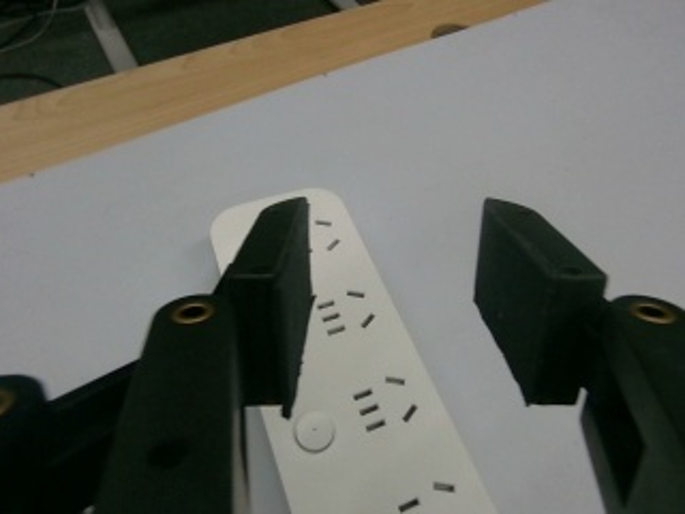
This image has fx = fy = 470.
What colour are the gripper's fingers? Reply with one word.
Black
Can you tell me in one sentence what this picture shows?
A black two-fingered gripper is open above a white power strip lying on a pale tabletop with a wooden edge.
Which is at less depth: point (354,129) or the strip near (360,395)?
Measured from the camera, the closer of point (354,129) and the strip near (360,395) is the strip near (360,395).
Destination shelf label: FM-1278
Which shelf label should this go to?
It should go to the shelf labelled FM-1278.
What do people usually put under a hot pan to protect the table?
A trivet or heatproof mat
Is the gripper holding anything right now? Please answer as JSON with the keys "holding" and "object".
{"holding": false, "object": null}
